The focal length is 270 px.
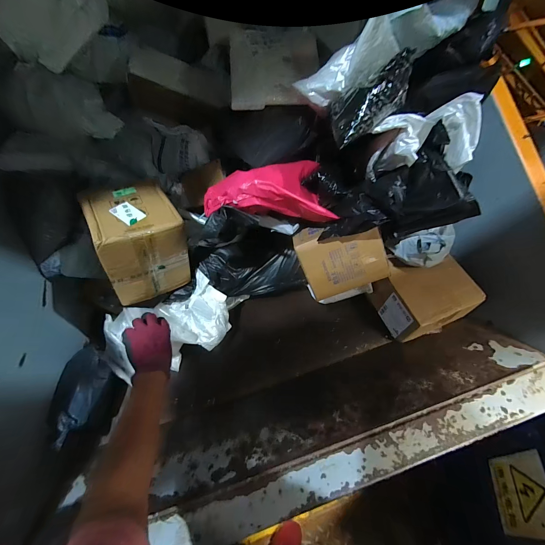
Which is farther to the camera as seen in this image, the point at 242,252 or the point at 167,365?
the point at 242,252

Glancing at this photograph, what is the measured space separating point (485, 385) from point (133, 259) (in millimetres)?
715

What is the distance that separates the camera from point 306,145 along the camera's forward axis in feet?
1.857

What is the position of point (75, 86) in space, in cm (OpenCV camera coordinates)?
(-43.5, -41.0, 59.1)

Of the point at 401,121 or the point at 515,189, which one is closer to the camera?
the point at 401,121

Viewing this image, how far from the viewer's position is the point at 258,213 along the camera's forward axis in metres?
0.539

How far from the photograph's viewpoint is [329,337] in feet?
2.296

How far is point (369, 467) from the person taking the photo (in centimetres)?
43.9

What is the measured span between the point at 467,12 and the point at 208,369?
836 mm

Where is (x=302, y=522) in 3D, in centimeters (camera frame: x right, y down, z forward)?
(11.5, 94.5, 101.2)

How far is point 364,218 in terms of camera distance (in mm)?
439

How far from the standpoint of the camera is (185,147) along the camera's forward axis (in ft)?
1.993

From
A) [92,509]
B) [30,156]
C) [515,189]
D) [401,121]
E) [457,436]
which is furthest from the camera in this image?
[30,156]

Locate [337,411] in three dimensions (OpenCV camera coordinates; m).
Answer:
(0.127, 0.270, 0.522)

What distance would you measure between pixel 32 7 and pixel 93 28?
78 mm

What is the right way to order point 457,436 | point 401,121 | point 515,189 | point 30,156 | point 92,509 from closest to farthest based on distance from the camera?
1. point 92,509
2. point 401,121
3. point 457,436
4. point 515,189
5. point 30,156

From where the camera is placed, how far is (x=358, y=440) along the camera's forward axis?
46.5 centimetres

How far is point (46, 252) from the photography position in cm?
61.9

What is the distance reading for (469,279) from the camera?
1.919 feet

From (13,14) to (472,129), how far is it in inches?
27.37

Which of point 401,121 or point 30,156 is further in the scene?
point 30,156

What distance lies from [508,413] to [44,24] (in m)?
0.976

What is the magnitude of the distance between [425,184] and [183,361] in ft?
2.128
